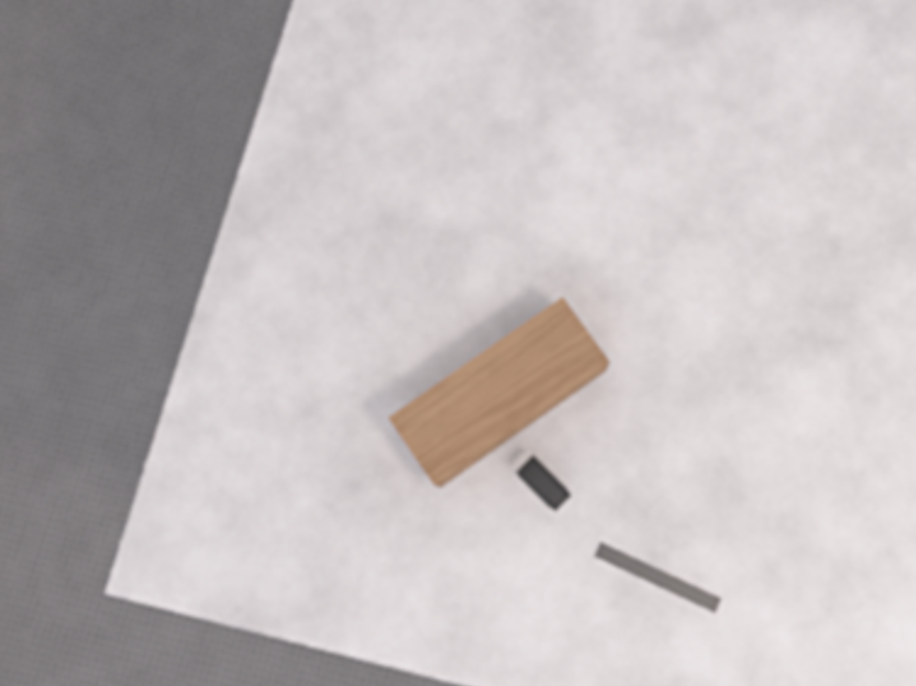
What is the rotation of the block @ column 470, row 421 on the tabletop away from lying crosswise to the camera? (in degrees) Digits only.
34
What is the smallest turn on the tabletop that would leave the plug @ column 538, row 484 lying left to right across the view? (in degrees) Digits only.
46
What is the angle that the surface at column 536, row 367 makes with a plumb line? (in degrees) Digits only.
90
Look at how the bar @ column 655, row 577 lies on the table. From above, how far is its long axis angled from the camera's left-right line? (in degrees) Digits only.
26
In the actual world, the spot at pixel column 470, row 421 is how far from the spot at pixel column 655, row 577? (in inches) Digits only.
6.6
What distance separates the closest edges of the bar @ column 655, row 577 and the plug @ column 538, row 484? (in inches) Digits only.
1.4
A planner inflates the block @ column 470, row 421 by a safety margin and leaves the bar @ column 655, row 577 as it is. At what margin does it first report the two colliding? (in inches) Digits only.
3.7
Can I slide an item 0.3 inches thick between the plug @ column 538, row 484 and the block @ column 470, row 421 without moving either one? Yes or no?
yes
